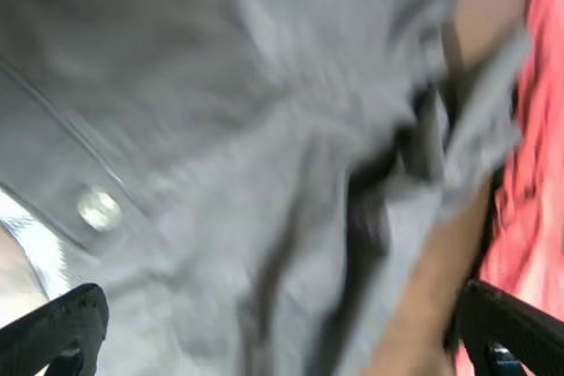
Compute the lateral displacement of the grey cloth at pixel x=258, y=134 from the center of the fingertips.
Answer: The side-to-side move that centers the gripper on the grey cloth at pixel x=258, y=134 is 1.6cm left.
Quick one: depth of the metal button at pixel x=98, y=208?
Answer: From where the picture was taken, the metal button at pixel x=98, y=208 is about 18.9cm away.
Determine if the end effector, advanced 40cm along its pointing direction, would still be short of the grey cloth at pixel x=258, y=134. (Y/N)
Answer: N
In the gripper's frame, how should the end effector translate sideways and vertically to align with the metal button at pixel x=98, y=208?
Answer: Aligning the claw with the metal button at pixel x=98, y=208 in gripper coordinates takes 9.3cm left and 2.9cm down.
